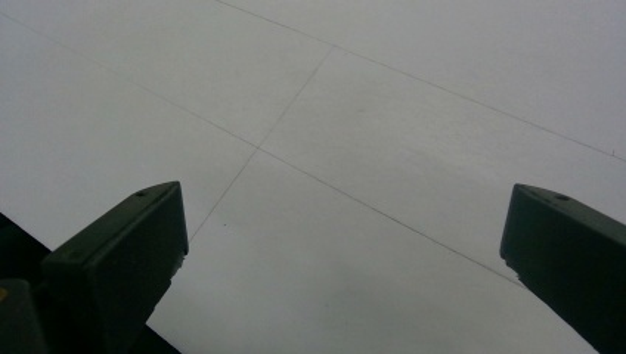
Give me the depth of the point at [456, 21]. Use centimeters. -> 22.5
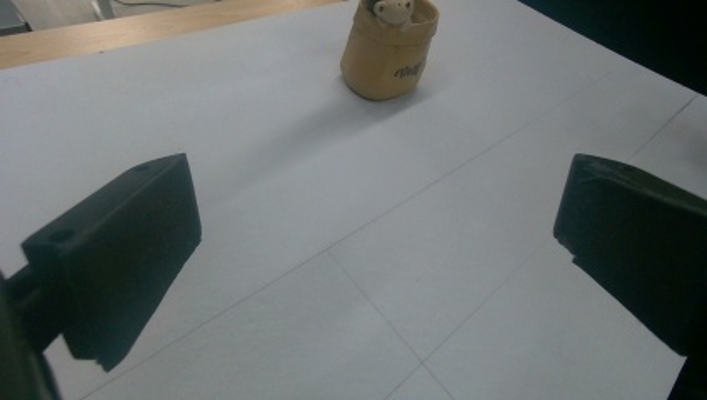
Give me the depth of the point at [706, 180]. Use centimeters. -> 36.6
